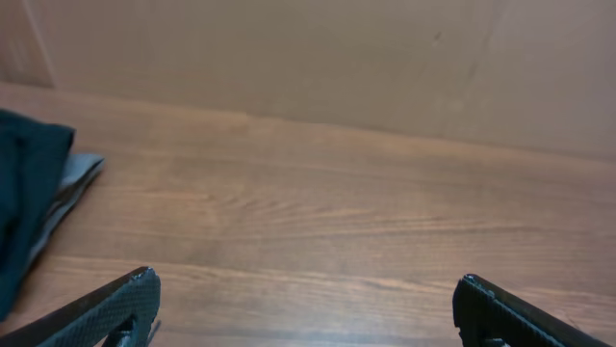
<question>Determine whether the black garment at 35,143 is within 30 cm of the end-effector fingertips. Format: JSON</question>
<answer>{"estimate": false}</answer>
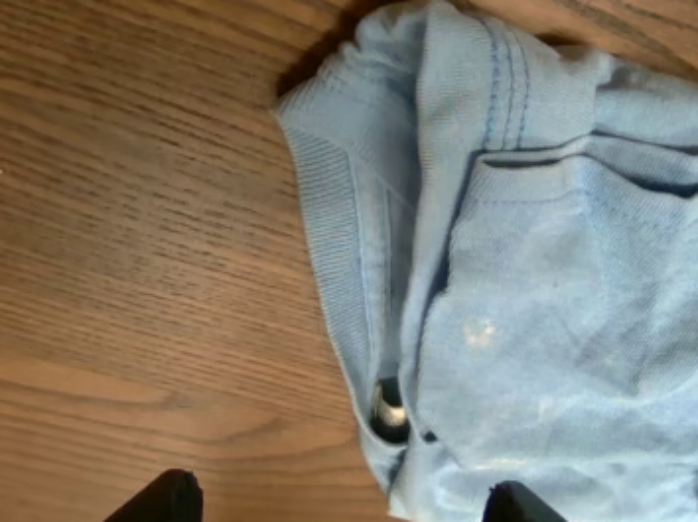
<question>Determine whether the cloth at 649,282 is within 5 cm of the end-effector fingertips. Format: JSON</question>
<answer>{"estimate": false}</answer>
